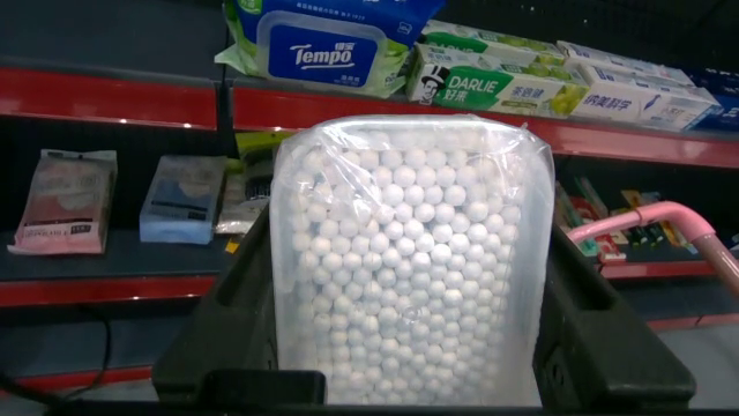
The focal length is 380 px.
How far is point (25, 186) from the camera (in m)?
0.71
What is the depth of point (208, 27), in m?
0.42
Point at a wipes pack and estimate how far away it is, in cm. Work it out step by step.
Pixel: (178, 212)
Opposite edges: (149, 193), (216, 205)
Apparent size = √((216 - 149)² + (205 - 193)²) = 68 px
True size ≈ 11.9 cm
Depth = focal length × true size / apparent size = 380 × 11.9 / 68 = 66.5 cm
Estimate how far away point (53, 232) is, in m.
0.64
